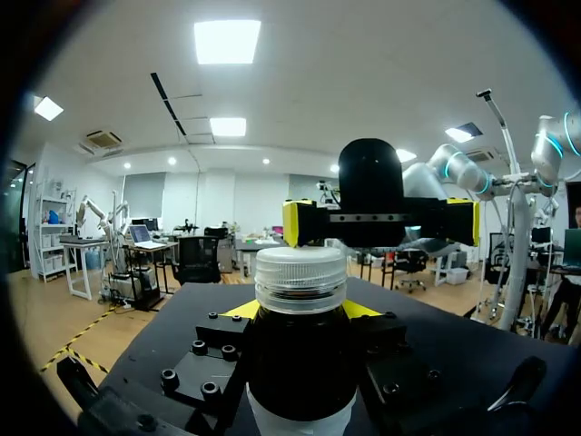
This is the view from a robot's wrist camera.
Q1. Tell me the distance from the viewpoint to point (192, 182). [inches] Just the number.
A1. 127.7

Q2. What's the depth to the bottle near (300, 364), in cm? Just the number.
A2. 7.0

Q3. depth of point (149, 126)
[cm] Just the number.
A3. 171.6

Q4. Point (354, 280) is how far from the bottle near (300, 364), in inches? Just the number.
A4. 28.1

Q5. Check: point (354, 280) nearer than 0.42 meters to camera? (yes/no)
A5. No.

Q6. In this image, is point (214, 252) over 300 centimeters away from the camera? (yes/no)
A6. No.

